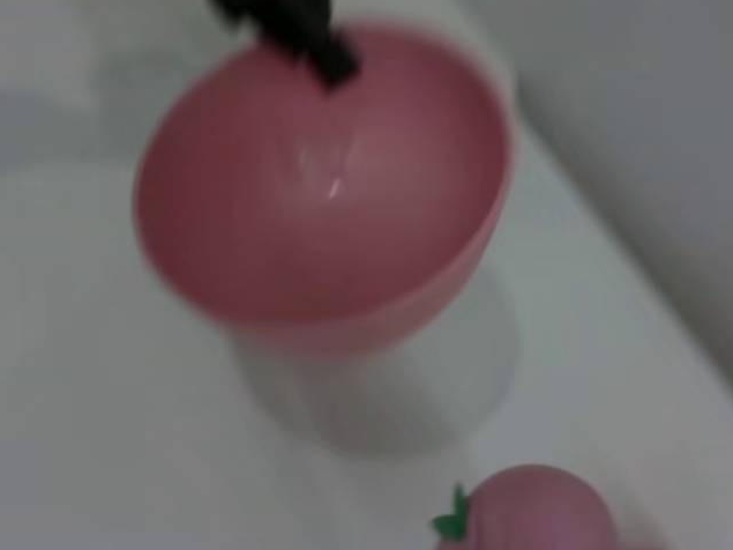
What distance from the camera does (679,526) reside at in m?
0.337

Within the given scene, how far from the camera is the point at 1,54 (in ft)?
1.396

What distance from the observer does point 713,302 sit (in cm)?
41.2

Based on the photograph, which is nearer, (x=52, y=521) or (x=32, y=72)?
(x=52, y=521)

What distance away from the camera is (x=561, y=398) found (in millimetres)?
364

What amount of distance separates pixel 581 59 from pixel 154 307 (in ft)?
1.041

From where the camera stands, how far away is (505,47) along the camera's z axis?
0.518 m

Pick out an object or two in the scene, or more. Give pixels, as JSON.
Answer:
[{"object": "pink bowl", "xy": [327, 187]}, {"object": "peach", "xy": [531, 507]}]

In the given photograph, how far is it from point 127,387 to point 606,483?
233mm

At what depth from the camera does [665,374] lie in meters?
0.383

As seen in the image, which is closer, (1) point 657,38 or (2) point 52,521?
(2) point 52,521

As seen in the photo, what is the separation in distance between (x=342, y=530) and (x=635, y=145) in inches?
11.80

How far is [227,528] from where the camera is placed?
30.3 cm

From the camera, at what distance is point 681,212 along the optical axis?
1.409 ft

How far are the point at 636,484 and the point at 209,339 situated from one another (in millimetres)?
222

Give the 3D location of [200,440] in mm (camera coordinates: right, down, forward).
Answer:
(-75, 75, 320)

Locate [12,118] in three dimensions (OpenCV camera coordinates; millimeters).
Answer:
(-200, -88, 401)
